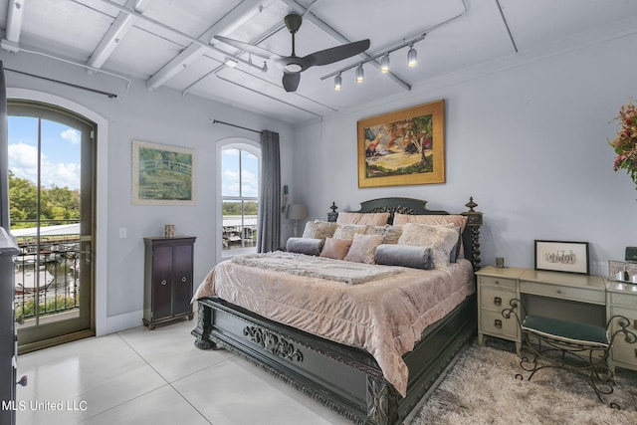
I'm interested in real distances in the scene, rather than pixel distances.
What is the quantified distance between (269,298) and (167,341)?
157cm

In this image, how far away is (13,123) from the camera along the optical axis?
310cm

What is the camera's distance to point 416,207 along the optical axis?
4105 mm

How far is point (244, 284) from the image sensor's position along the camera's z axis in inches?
111

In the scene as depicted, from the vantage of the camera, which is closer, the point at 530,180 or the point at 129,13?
the point at 129,13

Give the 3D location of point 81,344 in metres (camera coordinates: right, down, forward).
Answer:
(-2.52, 1.41, 3.24)

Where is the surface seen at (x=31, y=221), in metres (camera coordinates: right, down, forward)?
(-2.98, 0.09, 3.17)

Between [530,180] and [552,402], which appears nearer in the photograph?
[552,402]

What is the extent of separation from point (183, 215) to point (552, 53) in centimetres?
471

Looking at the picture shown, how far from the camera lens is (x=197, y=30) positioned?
9.27 feet

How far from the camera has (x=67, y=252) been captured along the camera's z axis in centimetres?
341

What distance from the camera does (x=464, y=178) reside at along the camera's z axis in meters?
3.78

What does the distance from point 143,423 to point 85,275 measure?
2.26 metres

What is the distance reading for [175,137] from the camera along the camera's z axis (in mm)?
4156

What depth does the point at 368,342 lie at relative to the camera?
190 centimetres

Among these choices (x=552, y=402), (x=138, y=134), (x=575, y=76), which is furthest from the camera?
(x=138, y=134)

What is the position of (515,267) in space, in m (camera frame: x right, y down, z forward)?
(2.16, 0.60, 3.36)

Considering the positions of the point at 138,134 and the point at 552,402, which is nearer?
the point at 552,402

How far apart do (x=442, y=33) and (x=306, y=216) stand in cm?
336

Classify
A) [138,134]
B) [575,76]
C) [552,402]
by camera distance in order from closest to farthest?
1. [552,402]
2. [575,76]
3. [138,134]

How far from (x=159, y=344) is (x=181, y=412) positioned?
1308 millimetres

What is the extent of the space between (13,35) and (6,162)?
44.7 inches

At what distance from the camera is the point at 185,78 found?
383 cm
